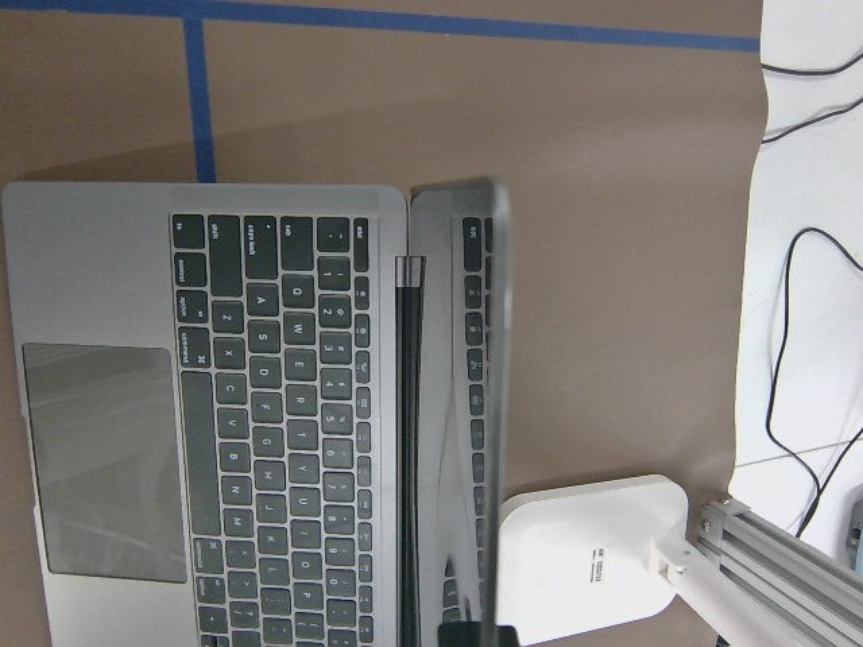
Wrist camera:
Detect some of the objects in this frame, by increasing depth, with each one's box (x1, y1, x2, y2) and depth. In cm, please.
silver laptop: [3, 179, 510, 647]; 35.1 cm
white lamp base: [498, 476, 688, 644]; 46.8 cm

